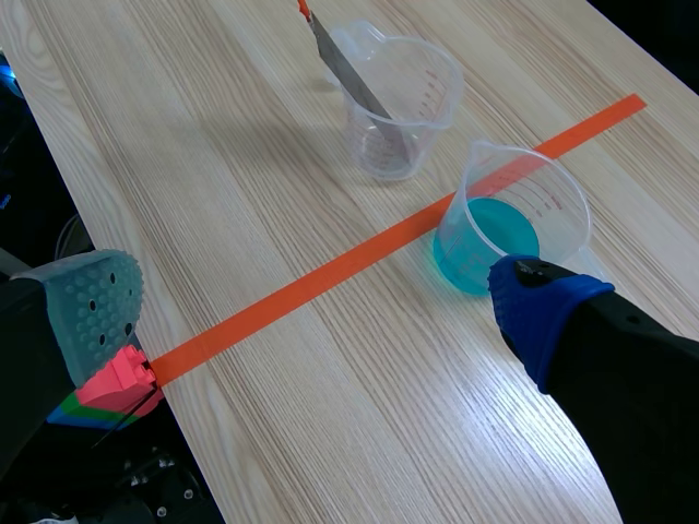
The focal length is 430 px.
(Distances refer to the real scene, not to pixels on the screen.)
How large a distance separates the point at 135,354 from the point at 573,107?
46.8cm

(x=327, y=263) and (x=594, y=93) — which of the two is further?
(x=594, y=93)

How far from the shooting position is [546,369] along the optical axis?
0.093m

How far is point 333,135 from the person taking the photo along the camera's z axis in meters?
0.404

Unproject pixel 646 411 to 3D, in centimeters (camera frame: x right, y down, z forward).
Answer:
(4.6, 2.4, 6.7)

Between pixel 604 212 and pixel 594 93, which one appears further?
pixel 594 93

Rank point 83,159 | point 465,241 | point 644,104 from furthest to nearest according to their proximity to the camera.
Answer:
point 644,104
point 83,159
point 465,241

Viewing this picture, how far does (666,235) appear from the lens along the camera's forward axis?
39.0 cm

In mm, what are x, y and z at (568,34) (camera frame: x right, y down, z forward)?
(247, -262, 489)

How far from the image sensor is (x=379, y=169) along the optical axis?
1.228 feet

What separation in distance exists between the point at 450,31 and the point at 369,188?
23.3cm

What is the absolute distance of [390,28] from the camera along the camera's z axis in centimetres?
47.0

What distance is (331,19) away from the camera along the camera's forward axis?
46.8cm

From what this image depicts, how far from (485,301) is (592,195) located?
160mm

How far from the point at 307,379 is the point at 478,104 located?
31.9cm

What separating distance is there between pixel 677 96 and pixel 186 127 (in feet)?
1.703

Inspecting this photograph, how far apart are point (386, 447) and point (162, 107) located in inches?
14.18

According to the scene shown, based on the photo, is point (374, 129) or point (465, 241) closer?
point (465, 241)

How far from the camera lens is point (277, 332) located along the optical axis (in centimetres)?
32.7

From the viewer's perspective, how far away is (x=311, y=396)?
0.311 meters

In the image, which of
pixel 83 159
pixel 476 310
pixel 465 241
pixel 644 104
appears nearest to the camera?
pixel 465 241

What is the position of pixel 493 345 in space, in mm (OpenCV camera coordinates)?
(108, 67, 335)

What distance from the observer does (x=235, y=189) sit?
0.374 metres
